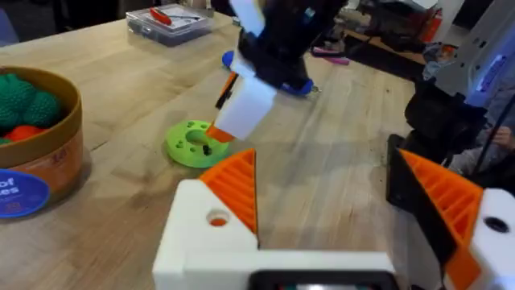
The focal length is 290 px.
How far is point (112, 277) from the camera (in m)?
0.264
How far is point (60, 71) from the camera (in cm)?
50.7
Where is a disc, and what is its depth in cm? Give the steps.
Position in the image: (196, 143)
Opposite edges: (165, 144), (228, 144)
Span in the image = 228 - 165 = 63 px
Real span ≈ 8.7 cm
Depth = focal length × real span / span in the image = 290 × 8.7 / 63 = 40.0 cm
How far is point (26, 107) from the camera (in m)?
0.291
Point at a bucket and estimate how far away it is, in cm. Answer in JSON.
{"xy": [40, 153], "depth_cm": 25.2}
